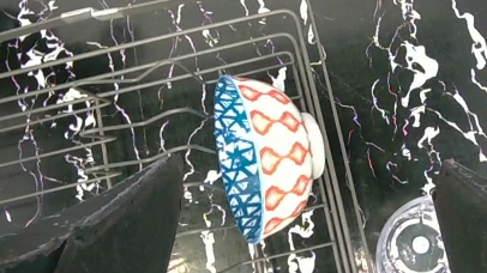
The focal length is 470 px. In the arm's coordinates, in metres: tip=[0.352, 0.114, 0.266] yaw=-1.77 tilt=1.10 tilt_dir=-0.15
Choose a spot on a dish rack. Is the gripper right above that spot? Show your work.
Dish rack: at (90, 93)
Going straight down, the gripper lands at: (335, 201)
Gap right in the picture: about -0.220 m
Gap up in the picture: about 0.096 m
Picture right, in the arm's axes = (cos(yaw), sin(yaw)) = (cos(-1.77), sin(-1.77)) = (-0.198, -0.980)
Picture up, in the arm's axes = (-sin(yaw), cos(yaw)) = (0.980, -0.198)
Move = gap right * picture right + gap up * picture up = -0.220 * (-0.198, -0.980) + 0.096 * (0.980, -0.198) = (0.138, 0.197) m
Target = tip + move = (0.352, 0.114) + (0.138, 0.197) = (0.490, 0.311) m
Distance to move = sqrt(0.138^2 + 0.197^2) = 0.241 m
Lined up (within 0.02 m)? 0.241 >= 0.02, so no
